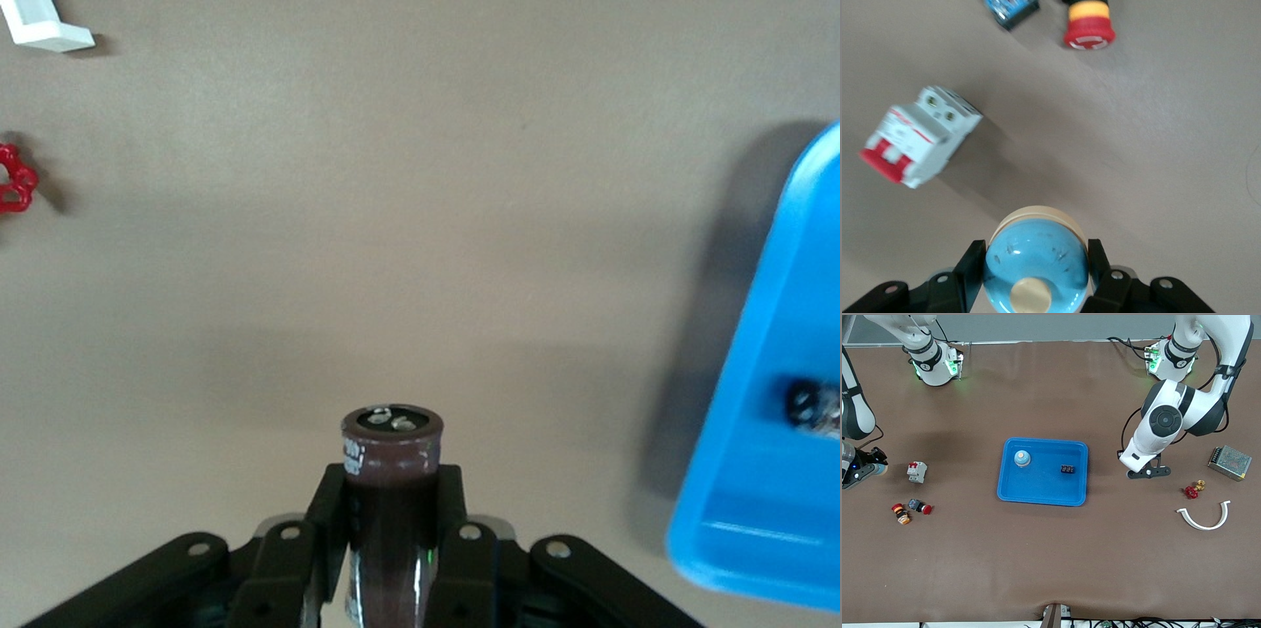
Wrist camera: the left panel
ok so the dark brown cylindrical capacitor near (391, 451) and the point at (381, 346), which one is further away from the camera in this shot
The point at (381, 346) is further away.
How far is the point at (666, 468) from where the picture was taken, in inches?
Roughly 12.2 in.
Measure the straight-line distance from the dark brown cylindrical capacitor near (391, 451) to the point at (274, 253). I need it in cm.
About 18.6 cm apart.
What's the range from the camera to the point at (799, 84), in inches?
The depth is 9.6 in.
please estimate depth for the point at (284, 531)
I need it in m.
Somewhere near 0.118 m.
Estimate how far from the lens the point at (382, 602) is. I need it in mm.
I'd say 143 mm.
